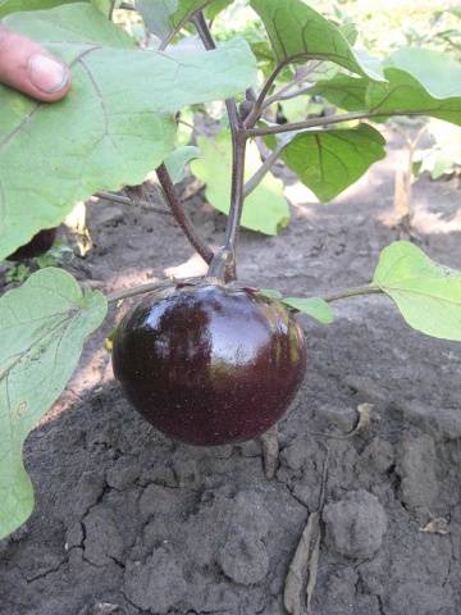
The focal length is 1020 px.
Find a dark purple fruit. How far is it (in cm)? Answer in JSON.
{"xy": [210, 363], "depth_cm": 51.3}
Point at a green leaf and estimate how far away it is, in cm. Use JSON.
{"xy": [333, 158], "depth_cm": 70.5}
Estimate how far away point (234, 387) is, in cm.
51.8
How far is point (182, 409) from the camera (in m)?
0.522
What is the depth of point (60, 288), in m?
0.530
